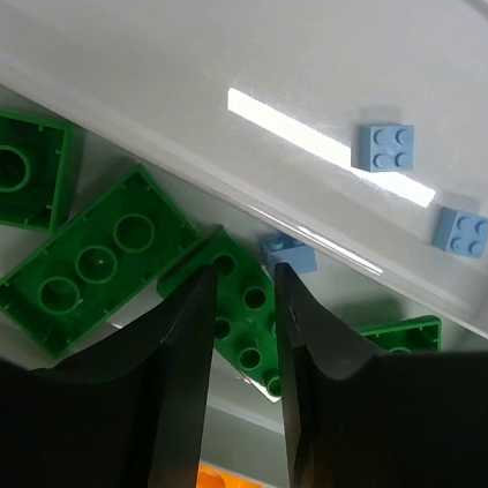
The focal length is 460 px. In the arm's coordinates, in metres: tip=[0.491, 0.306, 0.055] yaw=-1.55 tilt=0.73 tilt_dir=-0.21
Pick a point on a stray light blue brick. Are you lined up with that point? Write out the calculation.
Stray light blue brick: at (279, 248)
Going straight down, the gripper lands at: (241, 267)
Gap right in the picture ≈ 0.014 m
Gap up in the picture ≈ 0.007 m
Picture right, in the arm's axes = (cos(yaw), sin(yaw)) = (cos(-1.55), sin(-1.55)) = (0.021, -1.000)
Picture up, in the arm's axes = (-sin(yaw), cos(yaw)) = (1.000, 0.021)
Move = gap right · picture right + gap up · picture up = 0.014 · (0.021, -1.000) + 0.007 · (1.000, 0.021) = (0.007, -0.014) m
New position = tip + move = (0.491, 0.306) + (0.007, -0.014) = (0.498, 0.292) m
Length of the move = √(0.007² + (-0.014)²) = 0.016 m
Lined up (within 0.02 m)? 0.016 < 0.02, so yes
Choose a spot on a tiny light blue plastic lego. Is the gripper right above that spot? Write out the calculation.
Tiny light blue plastic lego: at (462, 233)
Going straight down, the gripper lands at: (241, 267)
Gap right in the picture ≈ 0.083 m
Gap up in the picture ≈ 0.007 m
Picture right, in the arm's axes = (cos(yaw), sin(yaw)) = (cos(-1.55), sin(-1.55)) = (0.021, -1.000)
Picture up, in the arm's axes = (-sin(yaw), cos(yaw)) = (1.000, 0.021)
Move = gap right · picture right + gap up · picture up = 0.083 · (0.021, -1.000) + 0.007 · (1.000, 0.021) = (0.009, -0.083) m
New position = tip + move = (0.491, 0.306) + (0.009, -0.083) = (0.500, 0.223) m
Length of the move = √(0.009² + (-0.083)²) = 0.083 m
Lined up (within 0.02 m)? 0.083 ≥ 0.02, so no
